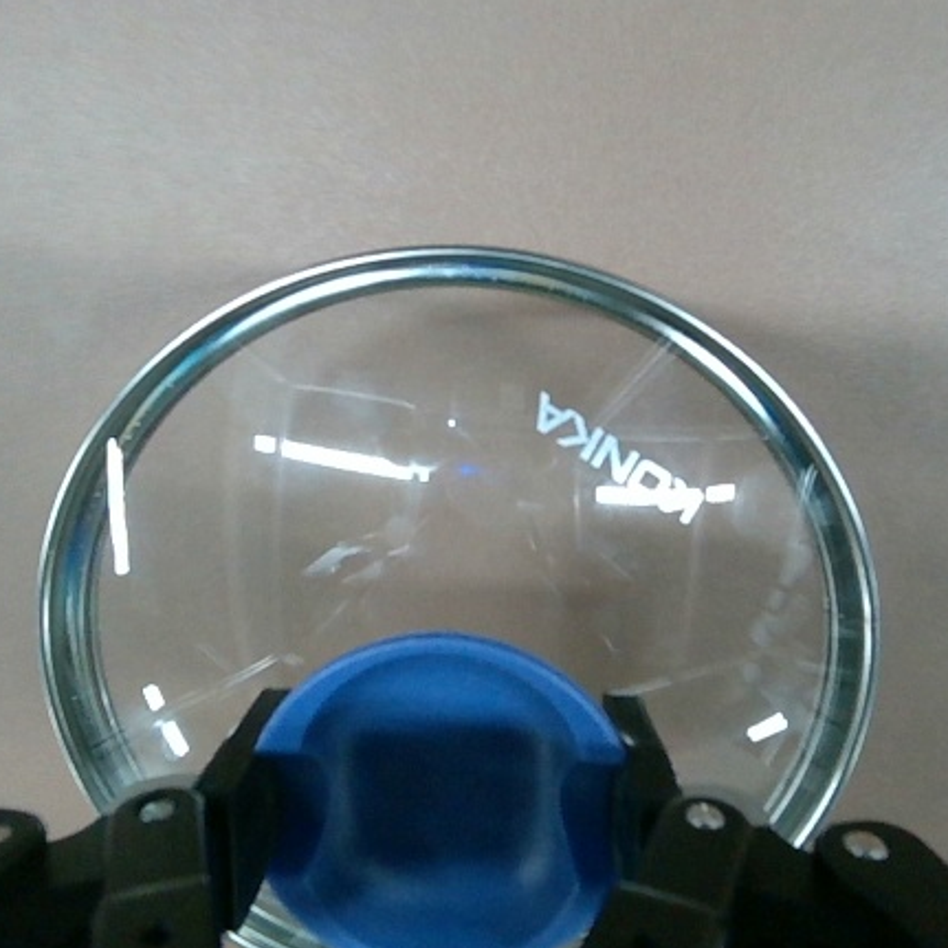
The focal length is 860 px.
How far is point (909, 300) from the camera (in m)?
0.230
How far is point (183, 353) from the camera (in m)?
0.179
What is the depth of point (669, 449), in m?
0.226
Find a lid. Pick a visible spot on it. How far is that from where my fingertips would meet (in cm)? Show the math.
Where the fingertips would meet: pixel (450, 767), depth ≈ 16.4 cm
Lid: pixel (493, 445), depth ≈ 23.0 cm
Ahead = object depth - fingertip depth = 23.0 - 16.4 = 6.6 cm
Right of the fingertips ≈ 0.8 cm
Down from the fingertips ≈ -6.2 cm
Total distance = √(ahead² + right² + down²) = √(6.6² + 0.8² + (-6.2)²) = 9.1 cm
